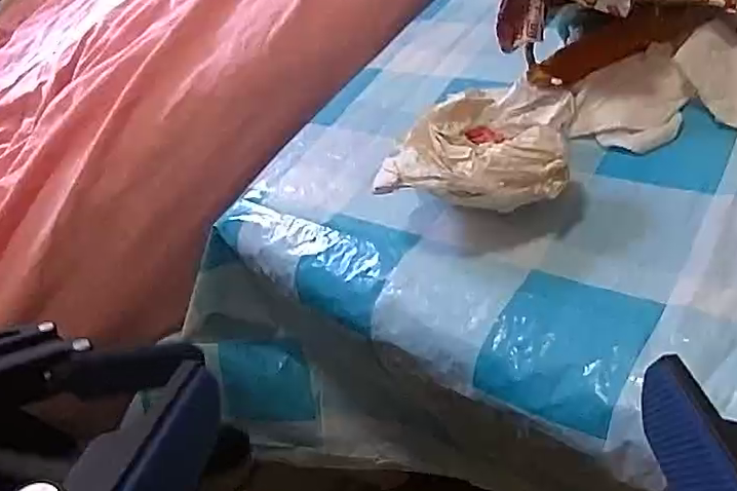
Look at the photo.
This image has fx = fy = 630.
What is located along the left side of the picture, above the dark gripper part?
It is a large expanse of pinkish-orange fabric.

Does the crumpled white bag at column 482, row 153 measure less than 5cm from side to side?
No

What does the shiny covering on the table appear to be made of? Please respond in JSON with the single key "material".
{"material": "plastic"}

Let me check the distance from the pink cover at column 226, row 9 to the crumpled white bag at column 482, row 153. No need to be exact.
30cm

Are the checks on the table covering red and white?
No, the checks on the table covering are blue and white.

